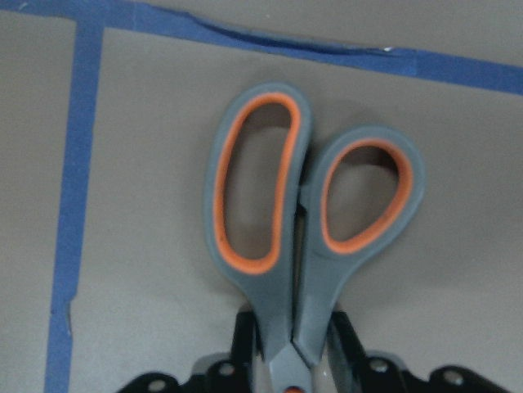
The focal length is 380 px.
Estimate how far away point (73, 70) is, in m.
0.137
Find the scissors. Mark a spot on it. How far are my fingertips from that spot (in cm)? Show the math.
Where the fingertips would meet: pixel (291, 334), depth ~ 16.0 cm
Scissors: pixel (292, 339), depth ~ 13.9 cm
Ahead = object depth - fingertip depth = 13.9 - 16.0 = -2.1 cm
Right of the fingertips ~ -0.1 cm
Down from the fingertips ~ -0.6 cm
Distance = sqrt(ahead**2 + right**2 + down**2) = sqrt((-2.1)**2 + (-0.1)**2 + (-0.6)**2) = 2.2 cm
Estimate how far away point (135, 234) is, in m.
0.146
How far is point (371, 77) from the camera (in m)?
0.139
